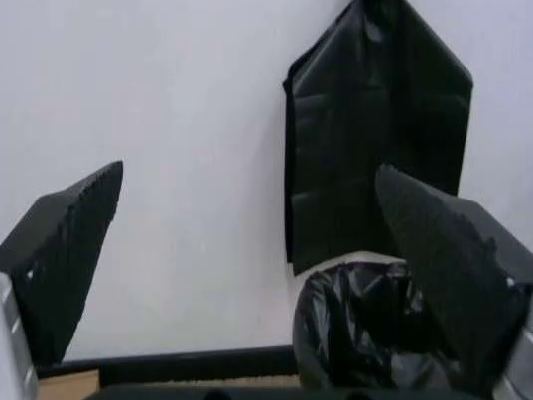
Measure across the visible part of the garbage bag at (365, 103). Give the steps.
True size ~ 29.2 cm
Edge pixels: (286, 103), (469, 103)
Size in pixels = 469 - 286 = 183 px
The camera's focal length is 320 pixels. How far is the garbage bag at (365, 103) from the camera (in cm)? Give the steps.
Distance = focal length * true size / size in pixels = 320 * 29.2 / 183 = 51.1 cm
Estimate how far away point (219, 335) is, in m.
0.651
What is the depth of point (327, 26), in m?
0.530
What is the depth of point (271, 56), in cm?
53.4
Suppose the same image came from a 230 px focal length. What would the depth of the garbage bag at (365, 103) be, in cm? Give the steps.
Distance = focal length * true size / size in pixels = 230 * 29.2 / 183 = 36.7 cm
